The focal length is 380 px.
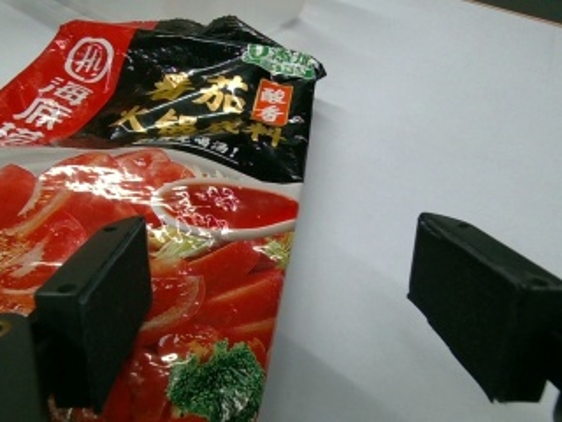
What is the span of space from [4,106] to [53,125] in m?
0.023

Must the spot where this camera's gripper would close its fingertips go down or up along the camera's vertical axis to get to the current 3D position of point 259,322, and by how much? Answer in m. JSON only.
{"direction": "down", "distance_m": 0.021}

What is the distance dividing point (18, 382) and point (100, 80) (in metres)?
0.167

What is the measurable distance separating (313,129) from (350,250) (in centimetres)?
8.7

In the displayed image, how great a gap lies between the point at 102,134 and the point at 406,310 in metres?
0.139

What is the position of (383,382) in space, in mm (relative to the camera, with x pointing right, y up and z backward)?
(34, -57, -130)

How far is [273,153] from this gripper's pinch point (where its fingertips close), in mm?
47

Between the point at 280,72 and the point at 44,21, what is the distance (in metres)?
0.227

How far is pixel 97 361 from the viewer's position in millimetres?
57

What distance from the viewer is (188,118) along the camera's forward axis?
16.6 cm

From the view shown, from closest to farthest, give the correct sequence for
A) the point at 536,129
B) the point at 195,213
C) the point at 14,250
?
the point at 14,250 → the point at 195,213 → the point at 536,129

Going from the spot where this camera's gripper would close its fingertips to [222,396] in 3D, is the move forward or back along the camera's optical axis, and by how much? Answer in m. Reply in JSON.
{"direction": "back", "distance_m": 0.031}

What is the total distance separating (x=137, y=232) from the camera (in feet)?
0.245

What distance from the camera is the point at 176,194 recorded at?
115mm

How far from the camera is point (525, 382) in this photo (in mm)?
67

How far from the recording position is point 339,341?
137 millimetres

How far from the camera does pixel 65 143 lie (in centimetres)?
13.2

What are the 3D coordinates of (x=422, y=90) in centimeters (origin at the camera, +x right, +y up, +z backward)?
(9.5, 8.1, -26.6)

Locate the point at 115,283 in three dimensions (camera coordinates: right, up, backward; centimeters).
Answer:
(-2.8, -1.3, -6.3)

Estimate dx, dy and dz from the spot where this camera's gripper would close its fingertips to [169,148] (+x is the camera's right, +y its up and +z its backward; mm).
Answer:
(-38, 29, -19)

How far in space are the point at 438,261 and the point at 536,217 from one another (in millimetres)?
140

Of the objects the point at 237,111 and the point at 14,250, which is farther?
the point at 237,111

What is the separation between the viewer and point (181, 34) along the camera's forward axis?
0.195 meters

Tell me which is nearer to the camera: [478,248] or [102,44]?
[478,248]

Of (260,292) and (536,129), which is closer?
(260,292)

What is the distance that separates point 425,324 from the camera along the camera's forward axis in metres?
0.146

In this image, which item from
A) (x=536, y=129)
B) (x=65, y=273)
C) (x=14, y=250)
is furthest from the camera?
(x=536, y=129)
